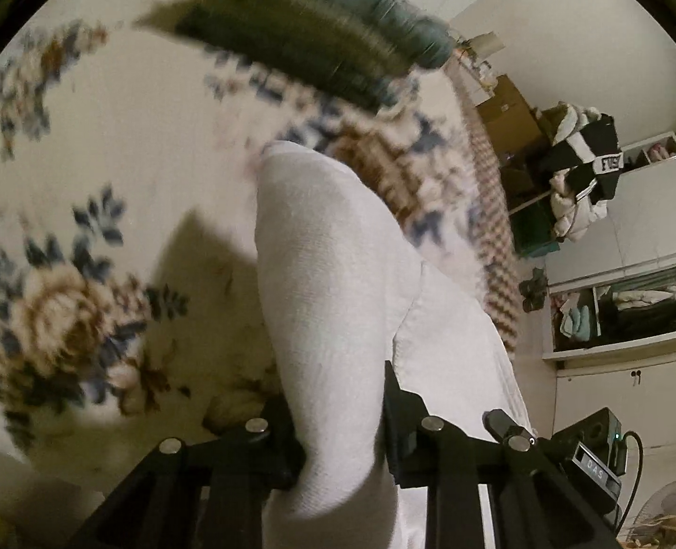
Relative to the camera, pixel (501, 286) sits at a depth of 465 mm.
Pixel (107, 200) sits 177 mm from the camera.
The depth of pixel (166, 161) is 210 mm.
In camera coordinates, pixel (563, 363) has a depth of 2298 mm.
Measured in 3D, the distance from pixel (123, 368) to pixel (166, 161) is 175 mm.
